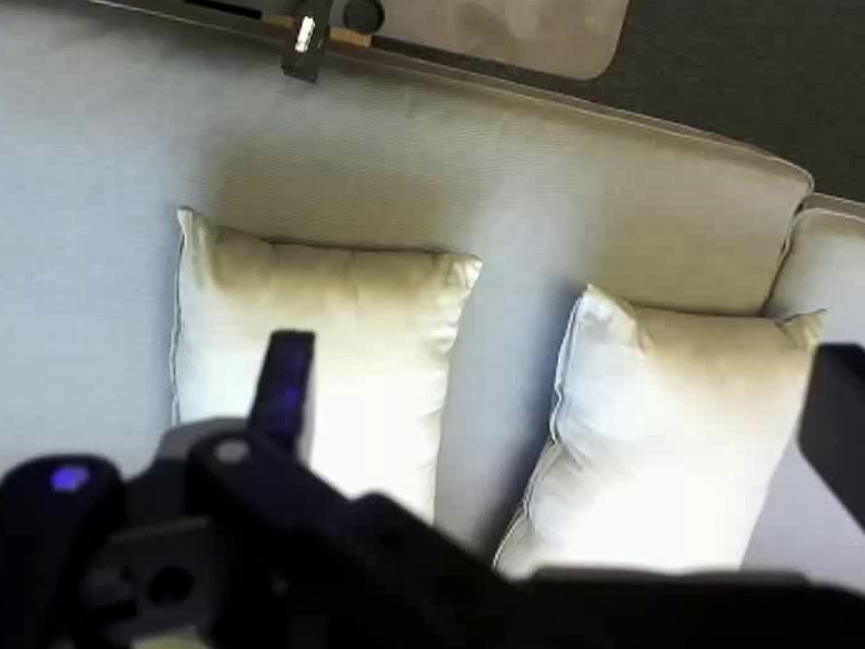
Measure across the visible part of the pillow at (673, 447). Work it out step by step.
Physical size: about 21.0 cm
Edges: (553, 410), (771, 478)
Apparent size = sqrt((771 - 553)^2 + (478 - 410)^2) = 228 px
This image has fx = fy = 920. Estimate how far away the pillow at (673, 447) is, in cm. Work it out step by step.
Depth = focal length * physical size / apparent size = 920 * 21.0 / 228 = 84.7 cm
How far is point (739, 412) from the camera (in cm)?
83.6
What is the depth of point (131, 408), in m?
0.920
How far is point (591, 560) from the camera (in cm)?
88.0
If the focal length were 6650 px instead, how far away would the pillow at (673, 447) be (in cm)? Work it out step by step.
Depth = focal length * physical size / apparent size = 6650 * 21.0 / 228 = 612.5 cm
